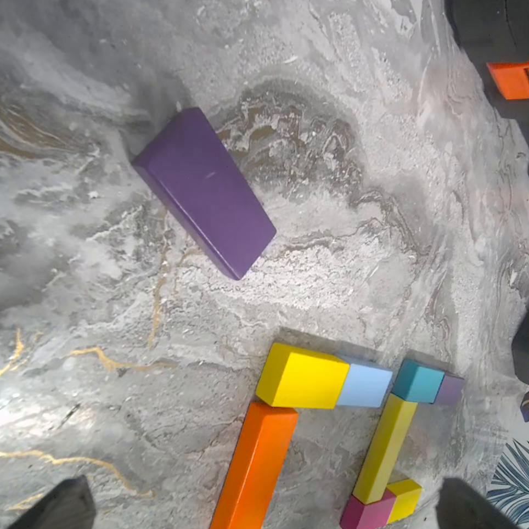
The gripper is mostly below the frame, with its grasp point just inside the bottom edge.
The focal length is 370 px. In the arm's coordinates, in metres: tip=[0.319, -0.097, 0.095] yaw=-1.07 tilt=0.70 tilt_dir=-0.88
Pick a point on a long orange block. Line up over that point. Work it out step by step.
Long orange block: at (270, 423)
Spot straight below the gripper: (137, 366)
Offset right in the image ≈ 0.063 m
Offset up in the image ≈ -0.050 m
Image right, in the arm's axes = (cos(yaw), sin(yaw)) = (cos(-1.07), sin(-1.07)) = (0.480, -0.877)
Image up, in the arm's axes = (-sin(yaw), cos(yaw)) = (0.877, 0.480)
Move = offset right × image right + offset up × image up = 0.063 × (0.480, -0.877) + (-0.050) × (0.877, 0.480) = (-0.014, -0.079) m
Goal = tip + move = (0.319, -0.097) + (-0.014, -0.079) = (0.305, -0.176) m
Length of the move = √((-0.014)² + (-0.079)²) = 0.080 m
Lined up to begin with (within 0.02 m)? 0.080 ≥ 0.02, so no
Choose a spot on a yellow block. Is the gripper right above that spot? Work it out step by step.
Yellow block: at (303, 375)
Spot straight below the gripper: (137, 366)
Offset right in the image ≈ 0.085 m
Offset up in the image ≈ -0.030 m
Image right, in the arm's axes = (cos(yaw), sin(yaw)) = (cos(-1.07), sin(-1.07)) = (0.480, -0.877)
Image up, in the arm's axes = (-sin(yaw), cos(yaw)) = (0.877, 0.480)
Move = offset right × image right + offset up × image up = 0.085 × (0.480, -0.877) + (-0.030) × (0.877, 0.480) = (0.014, -0.089) m
Goal = tip + move = (0.319, -0.097) + (0.014, -0.089) = (0.333, -0.186) m
Length of the move = √(0.014² + (-0.089)²) = 0.090 m
Lined up (within 0.02 m)? 0.090 ≥ 0.02, so no
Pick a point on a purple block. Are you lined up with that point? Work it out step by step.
Purple block: at (186, 165)
Spot straight below the gripper: (137, 366)
Offset right in the image ≈ 0.021 m
Offset up in the image ≈ 0.076 m
Image right, in the arm's axes = (cos(yaw), sin(yaw)) = (cos(-1.07), sin(-1.07)) = (0.480, -0.877)
Image up, in the arm's axes = (-sin(yaw), cos(yaw)) = (0.877, 0.480)
Move = offset right × image right + offset up × image up = 0.021 × (0.480, -0.877) + 0.076 × (0.877, 0.480) = (0.077, 0.018) m
Goal = tip + move = (0.319, -0.097) + (0.077, 0.018) = (0.396, -0.079) m
Length of the move = √(0.077² + 0.018²) = 0.079 m
Lined up (within 0.02 m)? 0.079 ≥ 0.02, so no
